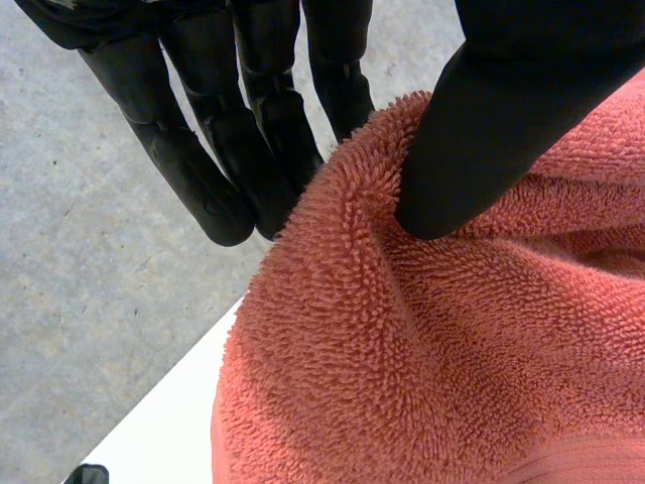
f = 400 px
Prompt: What's the z-distance of point (406, 90) from the camera (inches)?
Response: 31.2 inches from the camera.

Prompt: Camera distance of point (19, 395) (inches)?
Response: Point (19, 395) sits about 20.4 inches away.

Prompt: Which is farther out, point (230, 271) or point (196, 378)?
Response: I think point (230, 271).

Prompt: How far from the camera would you say point (53, 208) is (inches)?
Response: About 20.6 inches.

